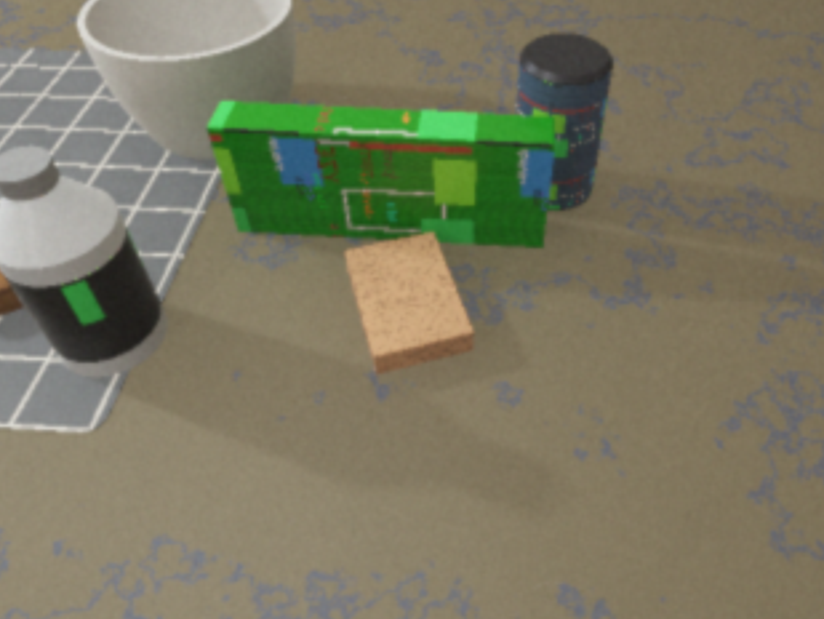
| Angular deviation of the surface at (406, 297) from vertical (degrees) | 90° |
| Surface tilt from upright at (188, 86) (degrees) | 5° |
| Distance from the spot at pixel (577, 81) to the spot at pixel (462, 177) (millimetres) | 100 millimetres |
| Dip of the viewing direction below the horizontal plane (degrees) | 50° |
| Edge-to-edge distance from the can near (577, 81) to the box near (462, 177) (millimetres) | 8 millimetres |
